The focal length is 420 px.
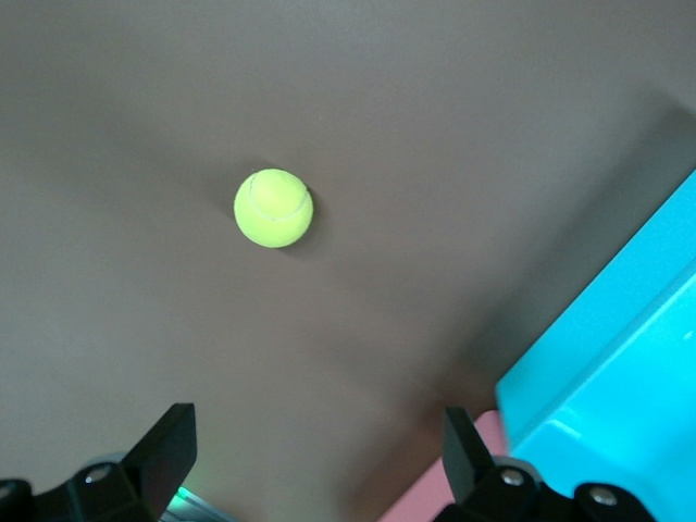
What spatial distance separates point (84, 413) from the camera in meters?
0.486

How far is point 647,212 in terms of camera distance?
1.189 feet

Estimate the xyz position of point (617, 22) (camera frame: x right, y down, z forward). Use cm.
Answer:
(20.5, -18.5, 32.1)

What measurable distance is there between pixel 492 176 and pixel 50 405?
54.4 cm

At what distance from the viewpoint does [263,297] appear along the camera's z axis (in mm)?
420

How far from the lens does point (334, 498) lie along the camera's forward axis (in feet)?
1.614

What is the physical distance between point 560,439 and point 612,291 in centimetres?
18.6

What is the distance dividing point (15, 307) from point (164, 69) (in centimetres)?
30.6

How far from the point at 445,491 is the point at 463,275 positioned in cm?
21.2

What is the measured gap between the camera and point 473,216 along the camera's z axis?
1.237 ft

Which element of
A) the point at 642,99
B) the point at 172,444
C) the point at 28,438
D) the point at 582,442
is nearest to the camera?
the point at 172,444

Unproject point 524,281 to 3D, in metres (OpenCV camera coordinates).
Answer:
(0.162, 0.017, 0.391)

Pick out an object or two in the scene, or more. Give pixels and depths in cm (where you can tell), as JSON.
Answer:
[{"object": "yellow-green tennis ball", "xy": [273, 207], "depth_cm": 34.7}, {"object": "pink-red bin", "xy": [431, 495], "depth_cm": 42.5}, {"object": "blue bin", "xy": [609, 369]}]

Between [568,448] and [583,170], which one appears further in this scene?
[568,448]

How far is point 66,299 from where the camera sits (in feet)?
1.443

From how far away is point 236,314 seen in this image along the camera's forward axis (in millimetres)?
428

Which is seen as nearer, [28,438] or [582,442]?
[582,442]

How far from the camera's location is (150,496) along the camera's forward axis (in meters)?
0.116
